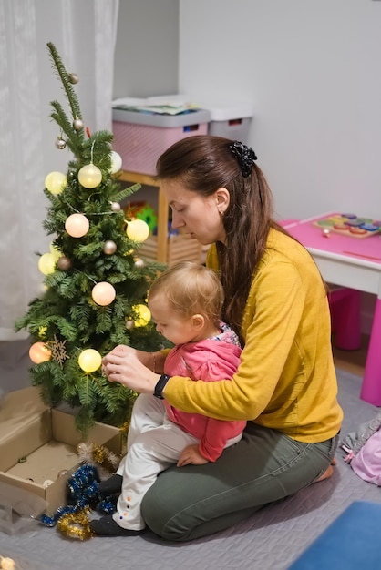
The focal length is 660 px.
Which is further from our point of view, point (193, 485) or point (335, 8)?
point (335, 8)

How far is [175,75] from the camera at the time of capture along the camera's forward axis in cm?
288

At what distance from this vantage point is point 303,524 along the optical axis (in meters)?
1.52

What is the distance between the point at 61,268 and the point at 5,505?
55cm

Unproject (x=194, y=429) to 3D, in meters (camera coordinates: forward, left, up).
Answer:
(1.42, -0.01, -0.31)

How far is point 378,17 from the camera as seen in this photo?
2291 mm

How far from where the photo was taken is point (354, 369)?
2281 mm

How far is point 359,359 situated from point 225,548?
1.11 m

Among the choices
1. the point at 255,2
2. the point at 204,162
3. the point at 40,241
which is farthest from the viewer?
the point at 255,2

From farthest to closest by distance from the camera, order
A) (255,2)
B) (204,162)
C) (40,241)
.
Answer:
(255,2) > (40,241) > (204,162)

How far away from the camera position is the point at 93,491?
1.50 metres

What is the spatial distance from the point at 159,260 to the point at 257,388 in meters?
1.33

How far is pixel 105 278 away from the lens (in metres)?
1.59

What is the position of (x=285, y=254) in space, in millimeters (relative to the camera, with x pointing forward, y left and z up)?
(1372, -197, 63)

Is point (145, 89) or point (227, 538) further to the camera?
point (145, 89)

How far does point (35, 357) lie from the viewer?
1.63 metres

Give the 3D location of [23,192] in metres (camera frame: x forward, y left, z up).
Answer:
(2.10, 0.53, 0.29)

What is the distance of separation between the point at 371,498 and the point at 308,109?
4.96 feet

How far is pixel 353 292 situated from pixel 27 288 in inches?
45.5

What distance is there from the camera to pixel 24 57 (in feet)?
6.49

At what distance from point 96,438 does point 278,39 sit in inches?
66.9

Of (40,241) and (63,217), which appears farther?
(40,241)

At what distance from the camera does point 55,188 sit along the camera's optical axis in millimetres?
1577
